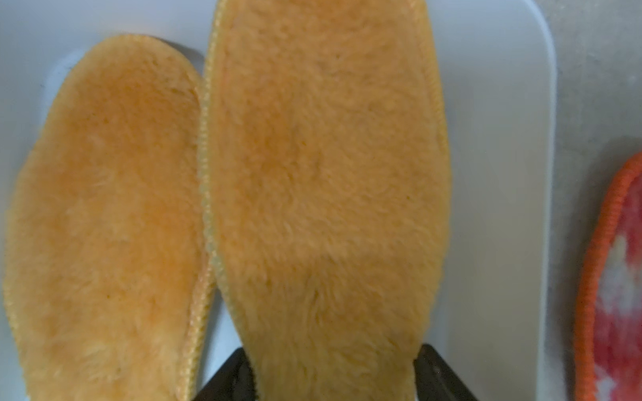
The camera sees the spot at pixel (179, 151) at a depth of 99 millimetres.
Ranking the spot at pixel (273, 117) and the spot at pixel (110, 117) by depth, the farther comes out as the spot at pixel (110, 117).
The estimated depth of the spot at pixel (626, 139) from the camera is 113 millimetres.
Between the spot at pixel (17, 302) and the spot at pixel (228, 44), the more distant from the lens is the spot at pixel (17, 302).
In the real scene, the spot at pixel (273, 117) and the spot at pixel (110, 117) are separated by 66 millimetres, point to point.
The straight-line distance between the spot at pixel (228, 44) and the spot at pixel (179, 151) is 42 millimetres.
